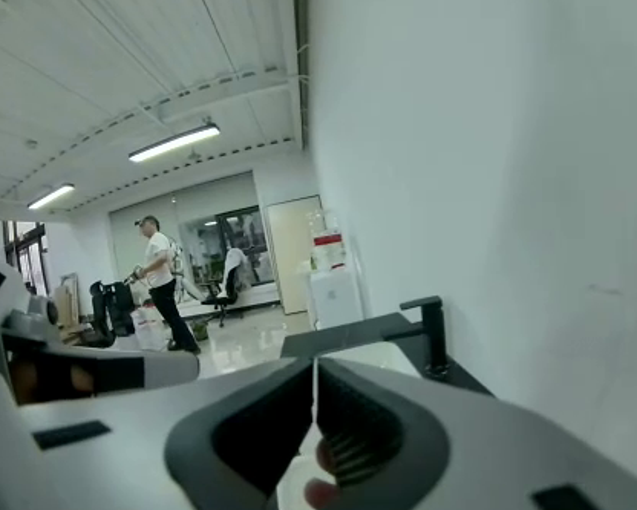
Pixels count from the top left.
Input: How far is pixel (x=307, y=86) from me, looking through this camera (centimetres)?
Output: Roughly 204.7 centimetres.
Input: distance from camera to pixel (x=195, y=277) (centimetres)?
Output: It's roughly 364.8 centimetres from the lens.
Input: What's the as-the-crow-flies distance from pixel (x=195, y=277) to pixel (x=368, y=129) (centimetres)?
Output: I get 376.7 centimetres.
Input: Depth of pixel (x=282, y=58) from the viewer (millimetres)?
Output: Depth: 1710 millimetres.
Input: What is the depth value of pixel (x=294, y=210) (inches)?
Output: 137.1 inches, roughly.
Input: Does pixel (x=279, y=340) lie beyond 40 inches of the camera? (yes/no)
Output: Yes
